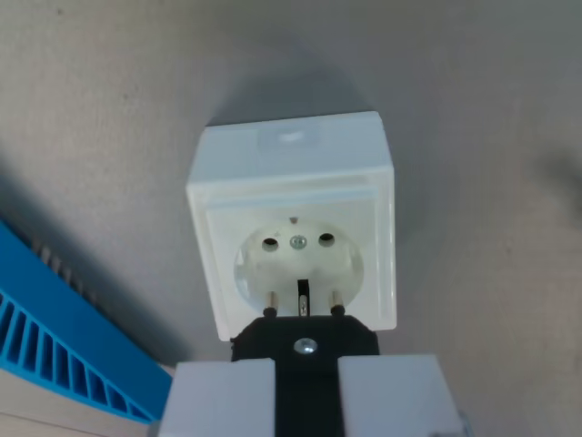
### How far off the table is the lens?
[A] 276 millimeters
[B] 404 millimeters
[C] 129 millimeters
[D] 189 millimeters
D

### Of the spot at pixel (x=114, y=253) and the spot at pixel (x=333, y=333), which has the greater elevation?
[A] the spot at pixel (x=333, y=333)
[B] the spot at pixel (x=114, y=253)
A

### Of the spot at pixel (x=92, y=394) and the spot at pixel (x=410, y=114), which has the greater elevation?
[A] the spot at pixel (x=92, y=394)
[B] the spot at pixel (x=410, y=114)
A

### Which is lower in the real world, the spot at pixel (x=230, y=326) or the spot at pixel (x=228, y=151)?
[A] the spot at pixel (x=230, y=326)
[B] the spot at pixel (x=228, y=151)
B

